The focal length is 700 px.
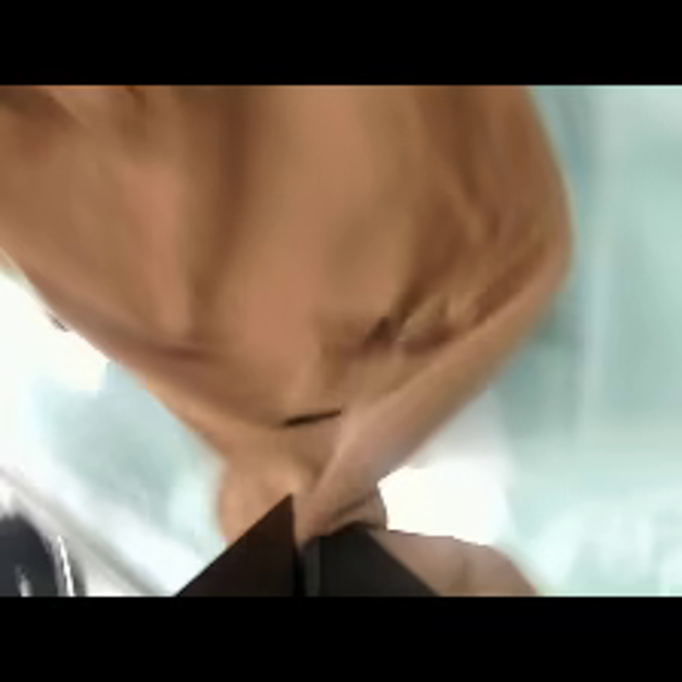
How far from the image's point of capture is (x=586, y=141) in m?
0.21

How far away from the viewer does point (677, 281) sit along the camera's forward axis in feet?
0.67

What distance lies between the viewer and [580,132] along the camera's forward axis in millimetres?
209

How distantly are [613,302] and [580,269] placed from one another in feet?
0.05

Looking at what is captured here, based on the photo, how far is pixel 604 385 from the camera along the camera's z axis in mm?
229

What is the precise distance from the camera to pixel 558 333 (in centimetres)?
23.5

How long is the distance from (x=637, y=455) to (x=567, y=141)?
10.3 cm

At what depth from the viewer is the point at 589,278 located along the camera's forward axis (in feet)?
0.73

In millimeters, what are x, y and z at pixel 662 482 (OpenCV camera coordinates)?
(118, 33, 226)

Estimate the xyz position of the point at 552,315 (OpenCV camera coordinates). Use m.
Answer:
(0.086, -0.021, 0.234)

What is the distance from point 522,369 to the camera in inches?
9.82

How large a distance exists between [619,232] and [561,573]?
129 millimetres

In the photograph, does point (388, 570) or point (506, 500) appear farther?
point (506, 500)

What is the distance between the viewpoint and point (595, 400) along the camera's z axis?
23.3 centimetres

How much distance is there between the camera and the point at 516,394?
0.837 ft

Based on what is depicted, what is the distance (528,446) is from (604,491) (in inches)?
1.19

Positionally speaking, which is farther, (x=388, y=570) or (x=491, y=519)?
(x=491, y=519)

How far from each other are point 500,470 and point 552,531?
29 mm

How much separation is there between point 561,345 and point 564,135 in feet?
0.22

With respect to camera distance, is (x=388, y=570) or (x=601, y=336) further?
(x=601, y=336)

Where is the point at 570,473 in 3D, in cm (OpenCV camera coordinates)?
(9.8, 3.4, 24.9)
